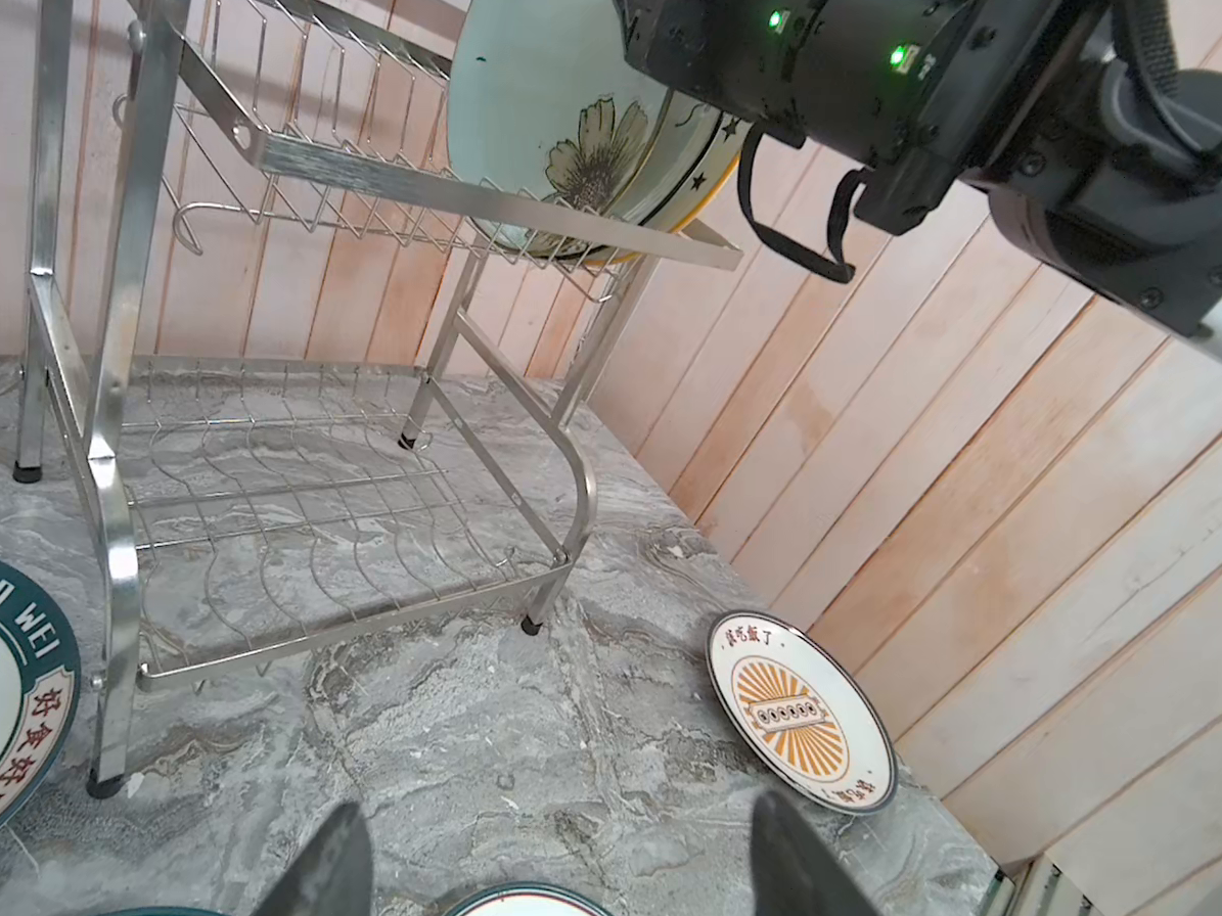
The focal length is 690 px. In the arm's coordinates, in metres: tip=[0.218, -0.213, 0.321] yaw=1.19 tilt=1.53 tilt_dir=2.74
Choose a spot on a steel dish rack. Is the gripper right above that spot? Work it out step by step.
Steel dish rack: at (279, 169)
Spot straight below the gripper: below the image
Offset right in the image: about -0.103 m
Offset up in the image: about 0.169 m
Image right, in the arm's axes = (cos(yaw), sin(yaw)) = (cos(1.19), sin(1.19)) = (0.372, 0.928)
Image up, in the arm's axes = (-sin(yaw), cos(yaw)) = (-0.928, 0.372)
Move = offset right * image right + offset up * image up = -0.103 * (0.372, 0.928) + 0.169 * (-0.928, 0.372) = (-0.195, -0.033) m
Goal = tip + move = (0.218, -0.213) + (-0.195, -0.033) = (0.023, -0.246) m
Length of the move = sqrt((-0.195)^2 + (-0.033)^2) = 0.198 m
Lined up (within 0.02 m)? 0.198 >= 0.02, so no
